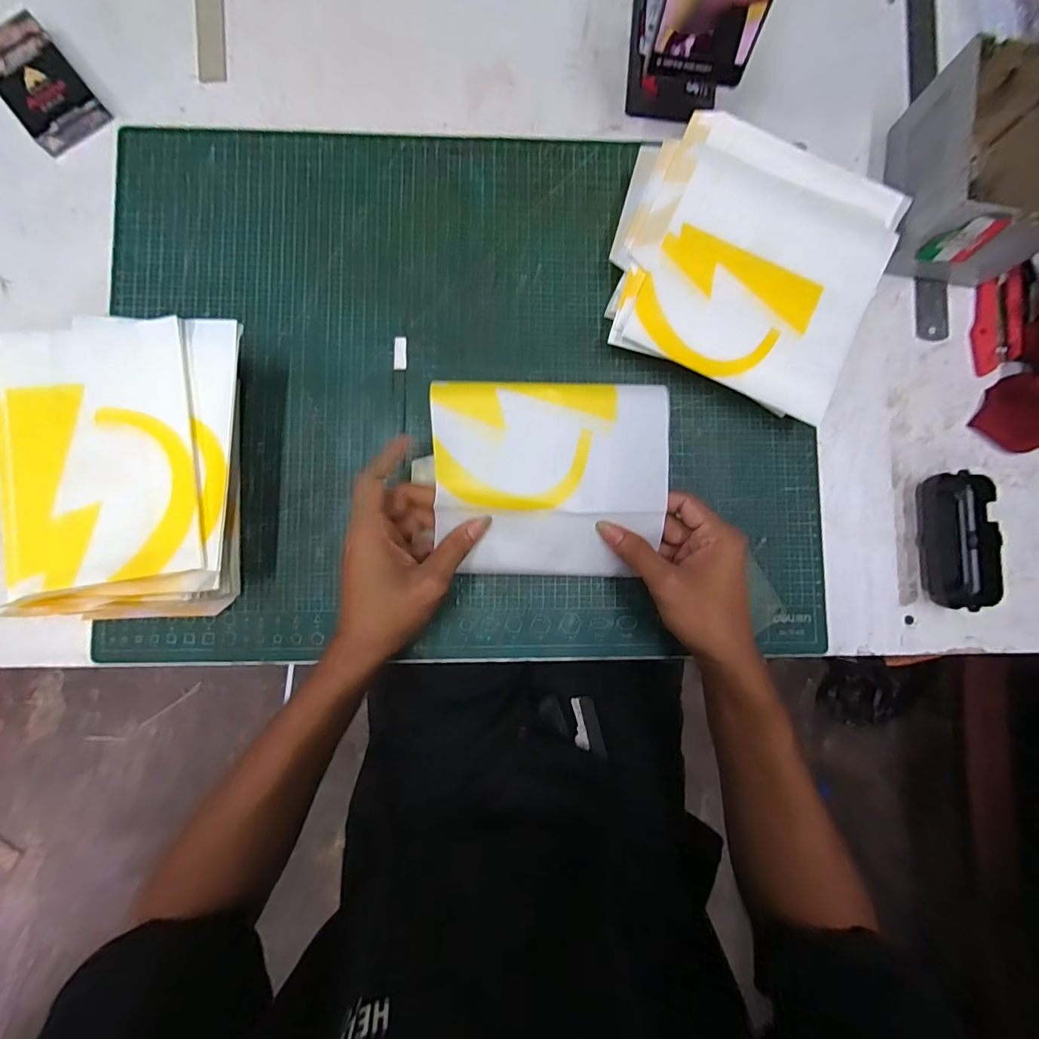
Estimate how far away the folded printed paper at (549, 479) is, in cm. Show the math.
Endpoints: (434, 479), (668, 479)
Real span ≈ 17.9 cm
Span in the image = 668 - 434 = 234 px
Focal length ≈ 470 px
Depth = focal length * real span / span in the image = 470 * 17.9 / 234 = 36.0 cm
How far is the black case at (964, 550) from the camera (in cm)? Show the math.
Endpoints: (961, 470), (968, 611)
Real span ≈ 11.9 cm
Span in the image = sqrt((968 - 961)^2 + (611 - 470)^2) = 141 px
Depth = focal length * real span / span in the image = 470 * 11.9 / 141 = 39.7 cm
